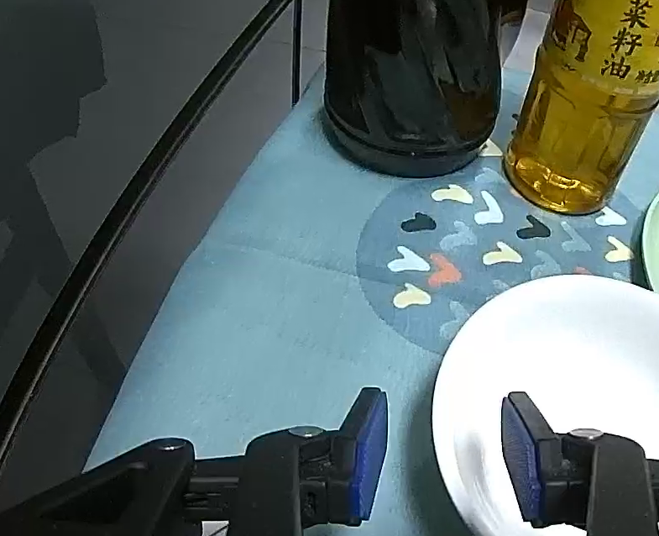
The oil bottle at (616, 40) lies at a distance from the white bowl at (595, 377) of about 0.119 meters.
Depth comparison of the oil bottle at (616, 40) and point (295, 2): the farther is point (295, 2).
The camera's distance to point (639, 236) comes out to 0.259 meters.
Point (342, 191) and point (60, 265) are 0.180 meters apart.
The white bowl at (595, 377) has a depth from the camera of 0.192 meters.
